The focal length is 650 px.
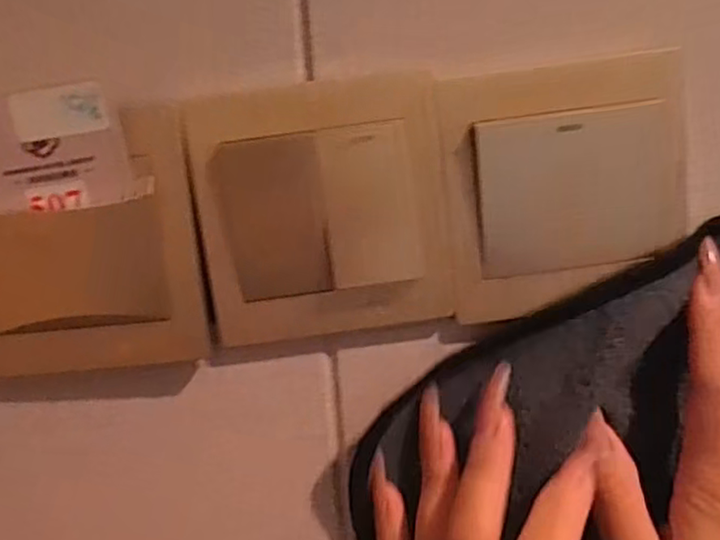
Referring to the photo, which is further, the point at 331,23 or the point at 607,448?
the point at 607,448

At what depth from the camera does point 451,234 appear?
23.2 cm

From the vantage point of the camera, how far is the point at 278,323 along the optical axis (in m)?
0.234

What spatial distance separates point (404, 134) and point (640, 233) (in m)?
0.092

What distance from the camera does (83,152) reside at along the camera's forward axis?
20.8 cm

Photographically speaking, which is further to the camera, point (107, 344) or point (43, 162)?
point (107, 344)

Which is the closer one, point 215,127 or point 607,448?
point 215,127

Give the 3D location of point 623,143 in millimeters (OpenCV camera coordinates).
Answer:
(90, -44, 228)

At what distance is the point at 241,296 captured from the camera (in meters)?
0.229

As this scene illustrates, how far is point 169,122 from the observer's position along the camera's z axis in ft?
0.693

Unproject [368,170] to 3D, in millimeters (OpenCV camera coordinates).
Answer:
(3, -34, 223)

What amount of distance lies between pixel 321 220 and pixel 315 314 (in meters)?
0.035

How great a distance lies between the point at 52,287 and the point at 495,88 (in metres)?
0.167

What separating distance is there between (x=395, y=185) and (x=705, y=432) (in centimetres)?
13.6

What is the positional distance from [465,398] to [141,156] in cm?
14.4

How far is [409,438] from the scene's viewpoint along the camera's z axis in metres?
0.250

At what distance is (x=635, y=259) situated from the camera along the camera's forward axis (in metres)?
0.238

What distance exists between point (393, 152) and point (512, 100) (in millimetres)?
44

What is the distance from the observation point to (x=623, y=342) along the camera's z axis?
9.17 inches

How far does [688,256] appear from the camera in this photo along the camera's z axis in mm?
239

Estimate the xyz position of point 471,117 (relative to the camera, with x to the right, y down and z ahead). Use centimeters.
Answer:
(3.8, -5.2, 22.4)
